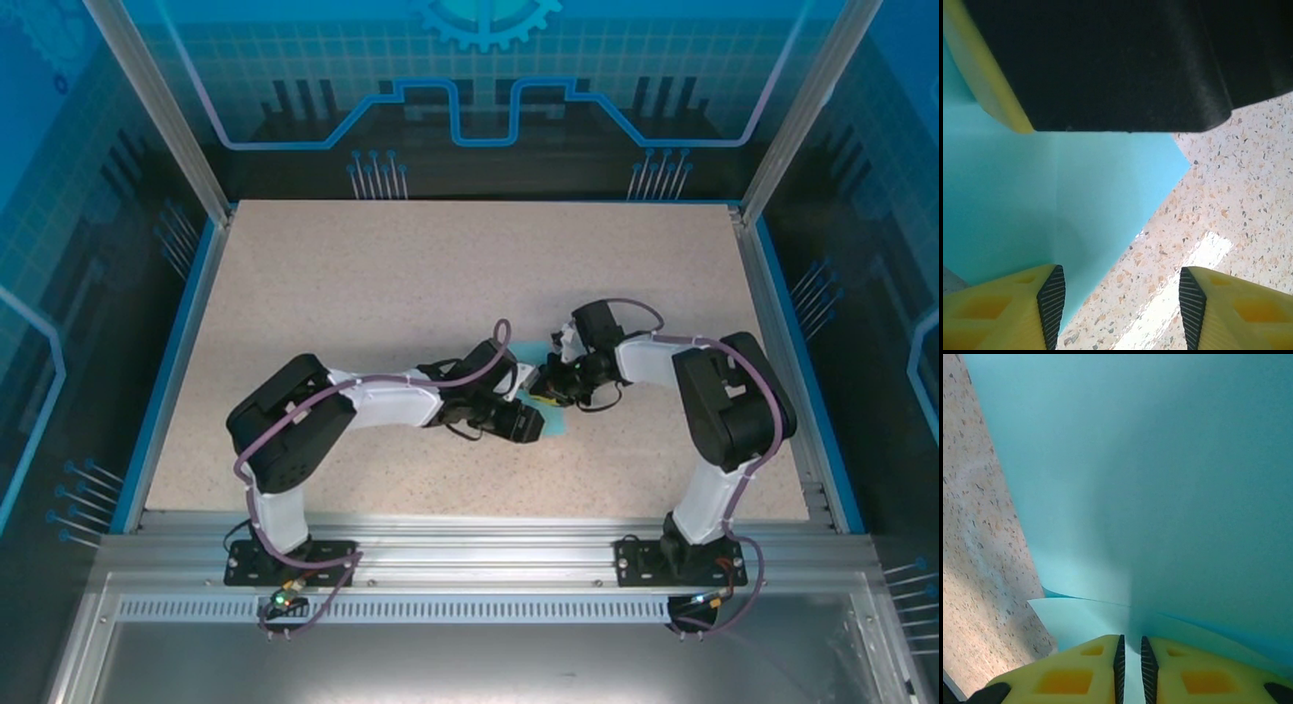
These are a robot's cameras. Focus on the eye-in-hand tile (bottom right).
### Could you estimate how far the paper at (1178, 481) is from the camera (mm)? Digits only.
66

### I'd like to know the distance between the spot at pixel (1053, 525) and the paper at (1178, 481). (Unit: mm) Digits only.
52

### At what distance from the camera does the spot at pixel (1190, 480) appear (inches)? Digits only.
2.5

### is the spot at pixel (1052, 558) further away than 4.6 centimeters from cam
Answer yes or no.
Yes

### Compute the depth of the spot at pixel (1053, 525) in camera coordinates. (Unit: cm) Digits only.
10.4

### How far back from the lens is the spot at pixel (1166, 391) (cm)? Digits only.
6.1

